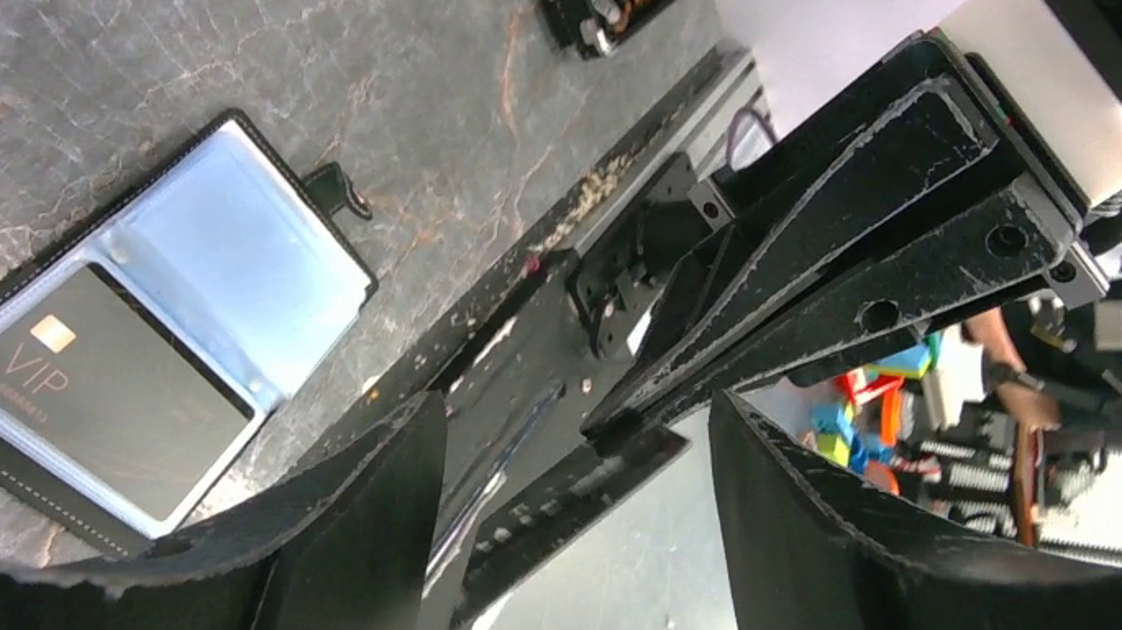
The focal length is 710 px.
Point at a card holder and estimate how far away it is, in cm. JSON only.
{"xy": [223, 273], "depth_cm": 28.5}
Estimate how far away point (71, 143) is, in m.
0.250
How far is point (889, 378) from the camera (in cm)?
87.9
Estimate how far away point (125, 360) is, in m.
0.255
